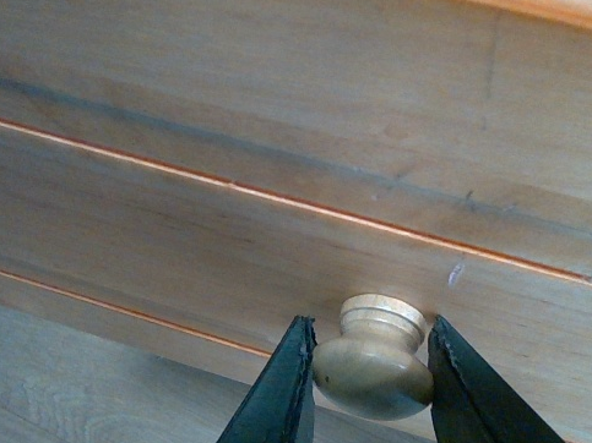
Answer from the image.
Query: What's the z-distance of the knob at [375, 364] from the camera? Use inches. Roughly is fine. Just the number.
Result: 3
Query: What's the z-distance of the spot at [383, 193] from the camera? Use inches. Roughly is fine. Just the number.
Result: 3
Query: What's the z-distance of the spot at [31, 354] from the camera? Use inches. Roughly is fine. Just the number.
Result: 18
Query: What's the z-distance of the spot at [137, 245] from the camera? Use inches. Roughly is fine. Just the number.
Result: 4
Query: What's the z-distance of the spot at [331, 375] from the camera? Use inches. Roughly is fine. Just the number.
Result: 3
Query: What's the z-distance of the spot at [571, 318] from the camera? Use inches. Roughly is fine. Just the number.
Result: 3
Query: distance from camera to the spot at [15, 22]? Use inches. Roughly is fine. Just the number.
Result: 3
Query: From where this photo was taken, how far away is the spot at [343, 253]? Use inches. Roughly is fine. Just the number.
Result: 3
